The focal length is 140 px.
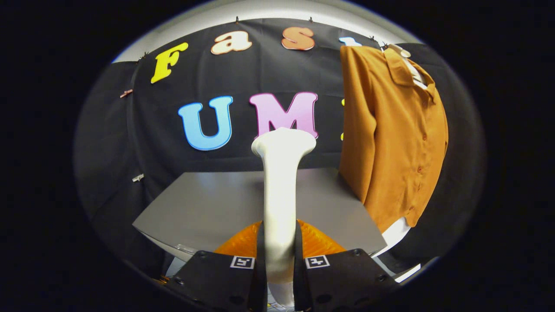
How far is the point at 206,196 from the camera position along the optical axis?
1.047 ft

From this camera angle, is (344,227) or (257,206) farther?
(257,206)

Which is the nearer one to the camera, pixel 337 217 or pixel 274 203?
pixel 274 203

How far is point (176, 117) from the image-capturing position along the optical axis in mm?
616

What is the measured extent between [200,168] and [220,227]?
0.674 meters

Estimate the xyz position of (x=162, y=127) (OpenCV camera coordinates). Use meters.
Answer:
(-0.717, -0.241, 0.612)

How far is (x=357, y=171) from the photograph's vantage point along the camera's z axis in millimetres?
279

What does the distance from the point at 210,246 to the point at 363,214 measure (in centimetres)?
29.5

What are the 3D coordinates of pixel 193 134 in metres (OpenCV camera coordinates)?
(-0.494, -0.180, 0.682)

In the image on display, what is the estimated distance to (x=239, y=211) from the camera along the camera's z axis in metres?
0.274

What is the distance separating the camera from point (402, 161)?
0.809 feet

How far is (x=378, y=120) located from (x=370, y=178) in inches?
5.55

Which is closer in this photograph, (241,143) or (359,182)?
(359,182)

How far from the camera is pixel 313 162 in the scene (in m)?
0.843

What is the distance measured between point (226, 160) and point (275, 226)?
74.1 cm

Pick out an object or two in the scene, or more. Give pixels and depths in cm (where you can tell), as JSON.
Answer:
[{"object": "grey table", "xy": [208, 208], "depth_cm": 27.5}, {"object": "brown button-up shirt", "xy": [394, 134], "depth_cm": 22.7}, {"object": "white garment steamer", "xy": [281, 186]}]

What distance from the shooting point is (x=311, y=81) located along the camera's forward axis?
2.193ft

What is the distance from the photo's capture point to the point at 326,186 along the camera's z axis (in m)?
0.348
